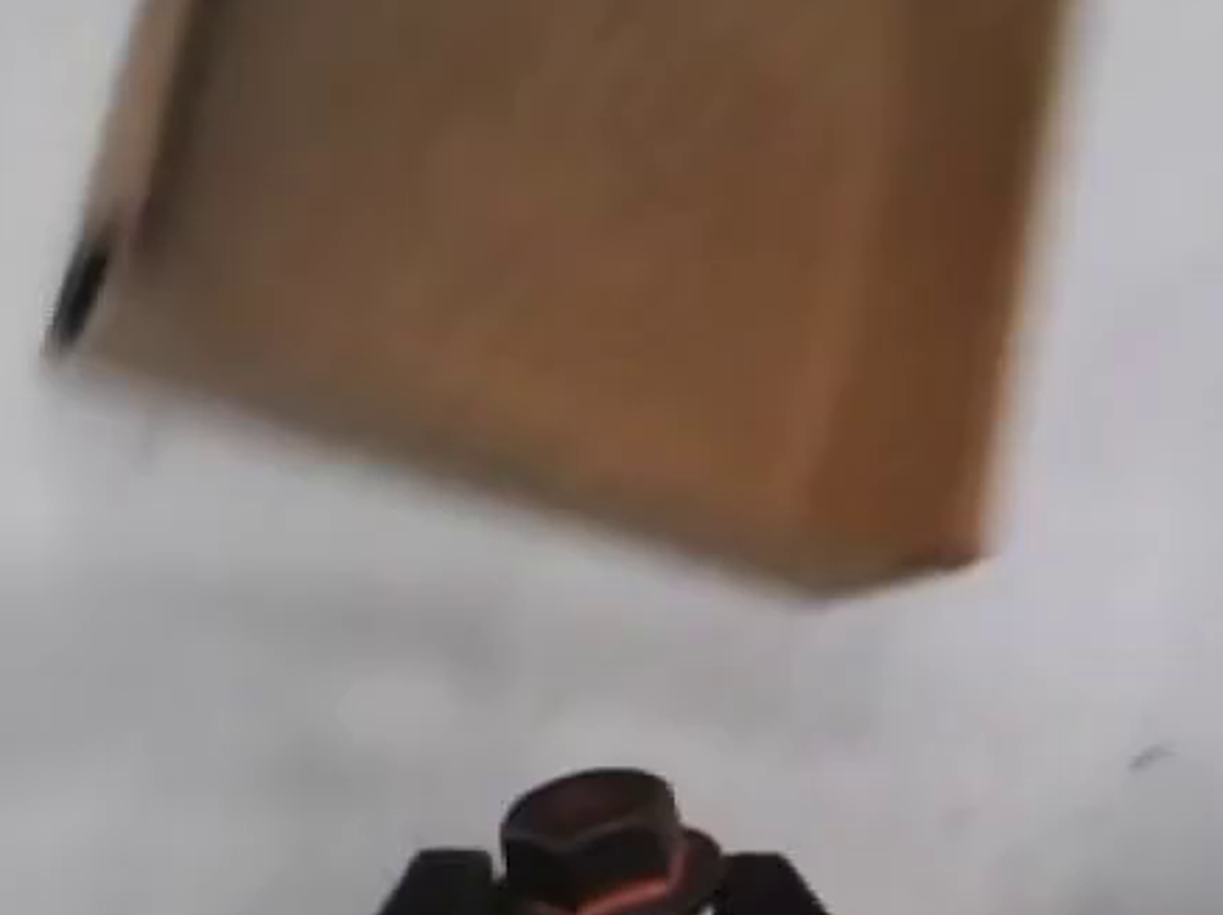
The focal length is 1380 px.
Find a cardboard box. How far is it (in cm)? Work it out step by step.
Position in the image: (642, 250)
Edges: (105, 145), (1014, 291)
Span in pixels = √((1014 − 105)² + (291 − 145)²) = 921 px
Physical span ≈ 15.1 cm
Distance from the camera = focal length × physical span ÷ span in pixels = 1380 × 15.1 ÷ 921 = 22.6 cm
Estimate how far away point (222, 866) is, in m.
0.200
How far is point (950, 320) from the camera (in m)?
0.251
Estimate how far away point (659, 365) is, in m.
0.233
